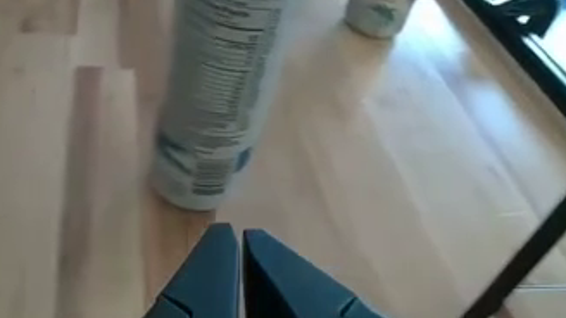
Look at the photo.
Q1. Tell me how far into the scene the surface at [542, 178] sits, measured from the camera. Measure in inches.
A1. 17 in.

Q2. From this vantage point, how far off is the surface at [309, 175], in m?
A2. 0.38 m.

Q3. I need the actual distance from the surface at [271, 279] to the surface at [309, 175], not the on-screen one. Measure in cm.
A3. 29 cm.

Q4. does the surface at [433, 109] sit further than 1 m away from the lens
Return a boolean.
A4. False

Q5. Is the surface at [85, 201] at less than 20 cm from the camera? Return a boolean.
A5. False

